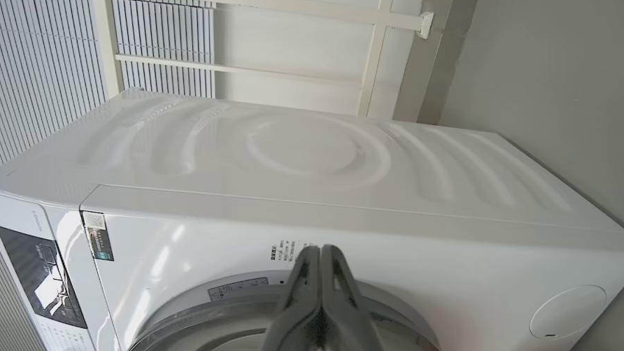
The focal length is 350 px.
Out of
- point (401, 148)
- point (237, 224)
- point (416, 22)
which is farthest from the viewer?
point (416, 22)

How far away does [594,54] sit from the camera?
22.07 inches

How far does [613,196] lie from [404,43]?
0.83 metres

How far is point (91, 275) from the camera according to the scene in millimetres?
415

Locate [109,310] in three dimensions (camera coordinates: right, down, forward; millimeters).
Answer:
(-272, 181, 442)

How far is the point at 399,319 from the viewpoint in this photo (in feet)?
1.32

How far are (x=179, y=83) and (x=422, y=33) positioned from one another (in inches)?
33.02

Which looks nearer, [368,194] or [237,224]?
[237,224]

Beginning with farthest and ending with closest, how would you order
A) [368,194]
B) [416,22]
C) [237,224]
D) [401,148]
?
[416,22] → [401,148] → [368,194] → [237,224]

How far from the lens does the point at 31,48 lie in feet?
3.87

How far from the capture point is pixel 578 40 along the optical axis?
0.60 metres

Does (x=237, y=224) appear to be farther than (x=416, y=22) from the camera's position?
No

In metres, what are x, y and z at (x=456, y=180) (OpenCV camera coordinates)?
(0.223, 0.008, 0.530)

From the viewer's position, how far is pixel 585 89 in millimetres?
574

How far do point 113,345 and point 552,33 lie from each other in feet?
3.06

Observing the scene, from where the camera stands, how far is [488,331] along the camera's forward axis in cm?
46.8

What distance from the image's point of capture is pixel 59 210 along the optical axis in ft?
1.23

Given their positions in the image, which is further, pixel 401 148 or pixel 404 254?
pixel 401 148

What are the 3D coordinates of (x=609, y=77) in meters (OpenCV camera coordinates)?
(0.460, -0.151, 0.527)

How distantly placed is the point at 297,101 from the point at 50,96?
0.91m

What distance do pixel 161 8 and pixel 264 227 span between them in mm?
1059

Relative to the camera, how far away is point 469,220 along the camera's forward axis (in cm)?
43.0

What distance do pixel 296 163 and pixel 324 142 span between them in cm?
10.3
